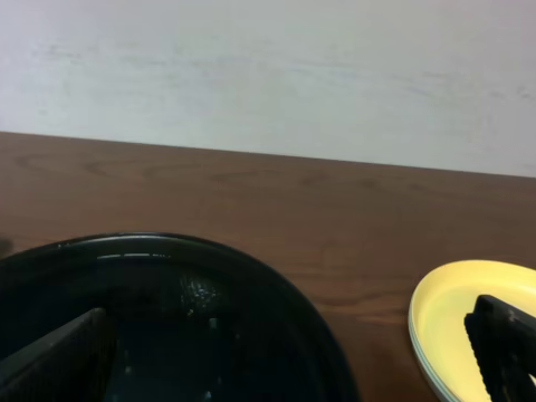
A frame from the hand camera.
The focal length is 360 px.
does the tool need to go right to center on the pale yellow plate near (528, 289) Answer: yes
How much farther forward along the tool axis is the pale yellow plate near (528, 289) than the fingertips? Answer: 20.4 cm
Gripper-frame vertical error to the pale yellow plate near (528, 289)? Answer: down: 14.8 cm
